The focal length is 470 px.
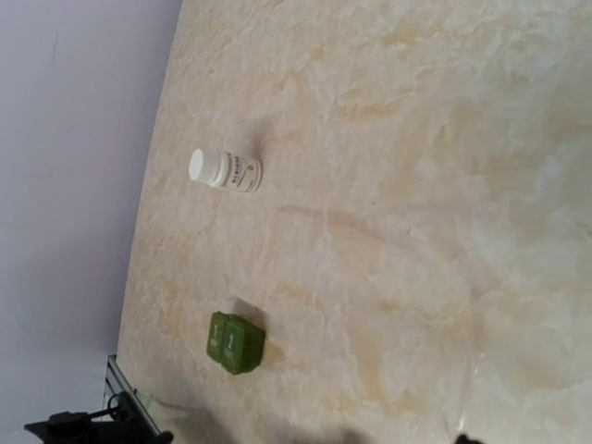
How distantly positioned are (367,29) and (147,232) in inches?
18.39

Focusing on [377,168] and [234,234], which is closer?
[377,168]

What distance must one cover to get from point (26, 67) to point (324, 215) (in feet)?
1.92

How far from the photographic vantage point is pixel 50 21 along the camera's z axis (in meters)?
0.67

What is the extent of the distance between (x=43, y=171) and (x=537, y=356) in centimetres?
71.9

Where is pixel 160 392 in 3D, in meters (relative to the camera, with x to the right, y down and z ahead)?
(-0.164, 0.213, 0.560)

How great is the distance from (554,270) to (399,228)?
4.01 inches

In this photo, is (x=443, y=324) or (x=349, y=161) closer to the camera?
(x=443, y=324)

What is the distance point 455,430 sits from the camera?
0.743 ft

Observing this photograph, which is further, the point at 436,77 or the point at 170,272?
the point at 170,272

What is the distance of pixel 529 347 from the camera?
20.2 cm

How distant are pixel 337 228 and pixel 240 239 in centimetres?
13.8

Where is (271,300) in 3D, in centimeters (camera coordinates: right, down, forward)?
(-1.6, 6.4, 38.4)

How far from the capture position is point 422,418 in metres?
0.24

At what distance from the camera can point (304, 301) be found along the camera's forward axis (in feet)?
1.14

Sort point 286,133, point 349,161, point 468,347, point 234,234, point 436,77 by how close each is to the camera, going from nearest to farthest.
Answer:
point 468,347, point 436,77, point 349,161, point 286,133, point 234,234

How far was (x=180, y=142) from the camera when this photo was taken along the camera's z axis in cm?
61.6

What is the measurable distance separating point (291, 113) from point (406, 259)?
184 mm

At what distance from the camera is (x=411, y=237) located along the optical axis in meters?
0.27

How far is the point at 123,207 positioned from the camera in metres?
0.77

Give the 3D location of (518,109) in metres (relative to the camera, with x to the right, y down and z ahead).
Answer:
(0.116, -0.058, 0.224)

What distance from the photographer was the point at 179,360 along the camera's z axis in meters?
0.52

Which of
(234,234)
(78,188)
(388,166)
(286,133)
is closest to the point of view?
(388,166)
